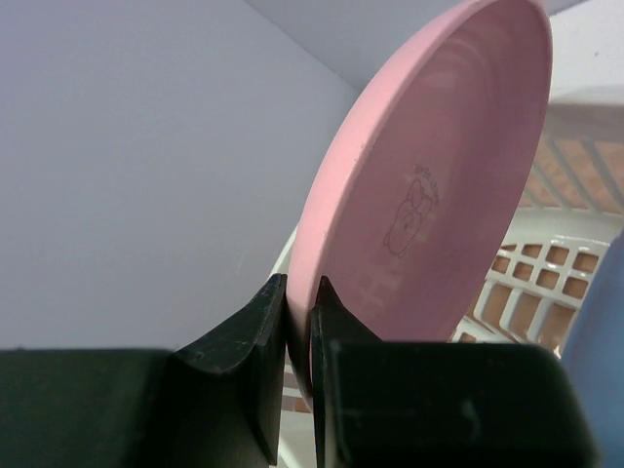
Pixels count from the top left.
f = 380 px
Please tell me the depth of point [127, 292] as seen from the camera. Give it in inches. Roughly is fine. 18 inches
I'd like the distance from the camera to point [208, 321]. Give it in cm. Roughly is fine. 51 centimeters
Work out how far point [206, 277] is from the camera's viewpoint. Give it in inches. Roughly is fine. 20 inches
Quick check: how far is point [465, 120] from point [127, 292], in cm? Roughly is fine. 42 centimeters
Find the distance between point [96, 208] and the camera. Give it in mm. 437 millimeters
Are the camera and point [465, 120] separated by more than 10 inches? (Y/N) N
